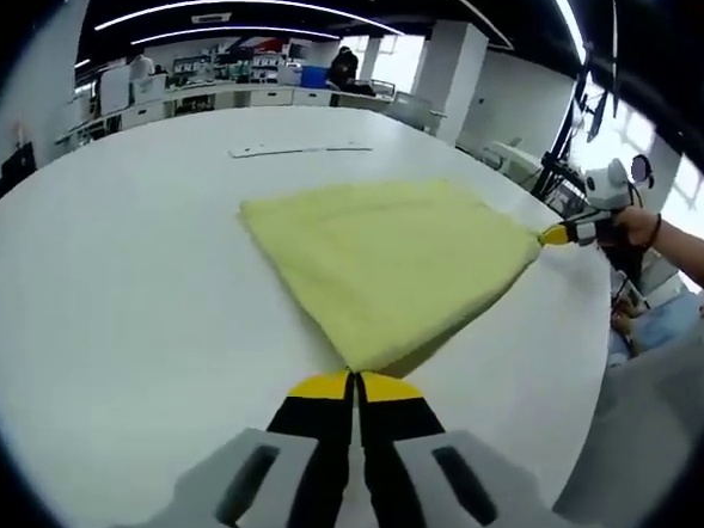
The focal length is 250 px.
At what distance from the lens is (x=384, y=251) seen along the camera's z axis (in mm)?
230

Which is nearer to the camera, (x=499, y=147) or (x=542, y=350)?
(x=542, y=350)

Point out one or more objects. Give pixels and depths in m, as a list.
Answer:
- white table [138,286]: 0.151 m
- yellow garment [383,264]: 0.215 m

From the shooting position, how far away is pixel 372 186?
0.34 m

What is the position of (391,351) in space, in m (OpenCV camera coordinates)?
(0.024, 0.053, 0.146)

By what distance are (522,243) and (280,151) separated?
0.42 m

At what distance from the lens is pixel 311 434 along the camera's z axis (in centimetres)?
6.7

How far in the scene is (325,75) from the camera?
2044mm

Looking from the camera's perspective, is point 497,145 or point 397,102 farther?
point 397,102

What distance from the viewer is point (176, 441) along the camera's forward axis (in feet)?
0.28

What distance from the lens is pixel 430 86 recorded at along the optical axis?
11.597 feet

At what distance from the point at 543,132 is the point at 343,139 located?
190.25 inches

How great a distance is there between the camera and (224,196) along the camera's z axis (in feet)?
0.87

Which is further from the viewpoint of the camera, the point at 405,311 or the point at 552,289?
the point at 552,289

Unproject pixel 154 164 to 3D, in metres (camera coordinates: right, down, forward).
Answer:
(-0.347, -0.177, 0.318)

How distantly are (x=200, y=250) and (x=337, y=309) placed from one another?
0.14 metres

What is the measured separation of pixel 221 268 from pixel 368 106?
10.184ft

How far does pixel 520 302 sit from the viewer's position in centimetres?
22.1
